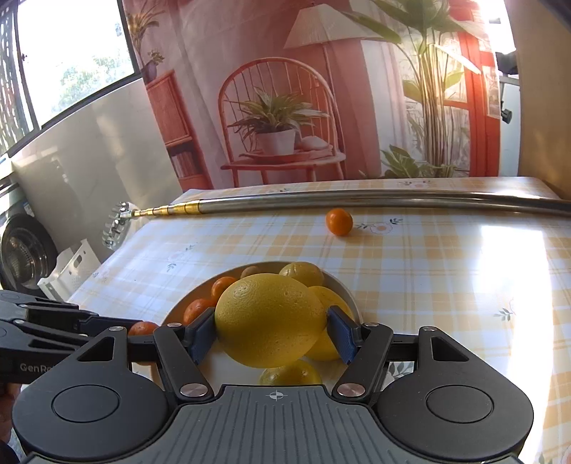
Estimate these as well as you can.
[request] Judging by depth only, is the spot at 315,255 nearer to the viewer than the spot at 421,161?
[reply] Yes.
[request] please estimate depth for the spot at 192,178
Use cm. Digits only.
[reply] 107.0
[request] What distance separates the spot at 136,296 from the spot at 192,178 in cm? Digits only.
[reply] 81.4
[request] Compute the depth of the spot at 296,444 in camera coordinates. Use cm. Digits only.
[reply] 4.1
